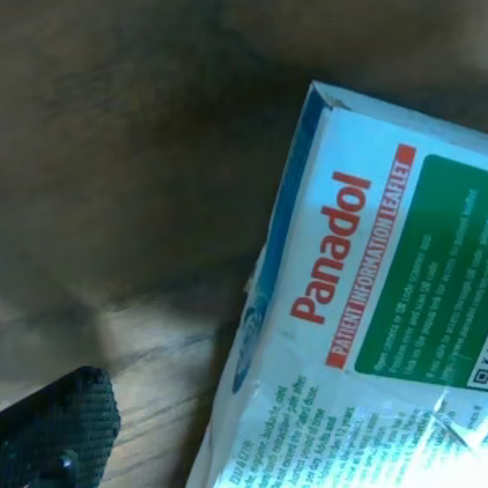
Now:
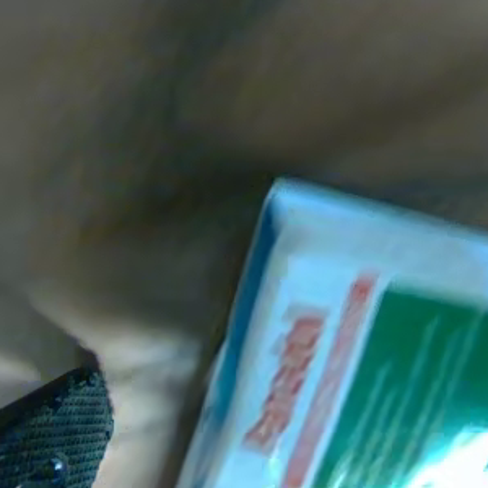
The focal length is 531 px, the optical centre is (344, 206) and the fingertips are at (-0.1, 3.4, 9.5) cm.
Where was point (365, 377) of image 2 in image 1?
[409, 243]
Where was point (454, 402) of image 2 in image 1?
out of view
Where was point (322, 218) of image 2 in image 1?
[362, 105]
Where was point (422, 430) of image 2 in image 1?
[462, 309]
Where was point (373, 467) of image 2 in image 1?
[414, 349]
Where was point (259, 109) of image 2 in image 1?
[299, 12]
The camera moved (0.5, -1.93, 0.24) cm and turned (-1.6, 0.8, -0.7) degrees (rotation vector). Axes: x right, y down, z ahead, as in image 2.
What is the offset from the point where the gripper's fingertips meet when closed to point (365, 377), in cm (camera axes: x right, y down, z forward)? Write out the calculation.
Match in image 1: (409, 243)
Lens distortion: small
Corrected for the turn = (409, 243) rotated by (1.6, -0.8, 0.7) degrees = (401, 229)
Disparity in y = 229 - 377 = -148 px
Pixels from centre = 229 - 206 = 23 px
Depth = (focal length * move down - pixels from centre * move ahead) / disparity = (531 * (-1.93) - 23 * 0.24) / (-148) = (-1024.83 - 5.52) / (-148) = -1030.35 / (-148) = 7.0 cm
Right of the camera = (x - centre x) * depth / focal length = (365 - 344) * 7.0 / 531 = 0.3 cm
Down from the camera = (y - centre y) * depth / focal length = (377 - 206) * 7.0 / 531 = 2.3 cm
Offset = (right, down, depth) - fingertips = (0.3, 2.3, 7.0) - (-0.1, 3.4, 9.5) = (0.4, -1.1, -2.5) cm
Between the fingers? no
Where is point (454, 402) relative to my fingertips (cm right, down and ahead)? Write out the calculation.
Match in image 1: out of view, so can't triangulate
Depth ≈ 7.6 cm
Right of the camera = (x - centre x) * depth / focal length = (454 - 344) * 7.6 / 531 = 1.6 cm
Down from the camera = (y - centre y) * depth / focal length = (402 - 206) * 7.6 / 531 = 2.8 cm
Offset = (right, down, depth) - fingertips = (1.6, 2.8, 7.6) - (-0.1, 3.4, 9.5) = (1.7, -0.6, -1.9) cm
Between the fingers? maybe
